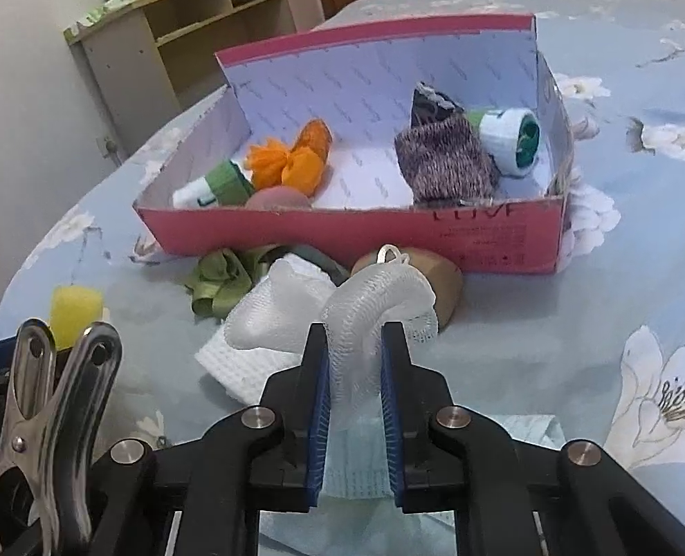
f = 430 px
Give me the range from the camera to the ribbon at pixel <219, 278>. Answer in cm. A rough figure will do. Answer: 27 cm, roughly.
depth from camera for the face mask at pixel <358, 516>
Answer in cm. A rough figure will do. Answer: About 14 cm.
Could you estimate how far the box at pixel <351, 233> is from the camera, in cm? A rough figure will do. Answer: Its depth is about 22 cm.
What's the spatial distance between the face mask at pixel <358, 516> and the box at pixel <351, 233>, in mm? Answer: Straight line: 137 mm.
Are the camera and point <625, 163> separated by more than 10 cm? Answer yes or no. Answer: yes
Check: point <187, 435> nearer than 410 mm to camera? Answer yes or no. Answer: yes
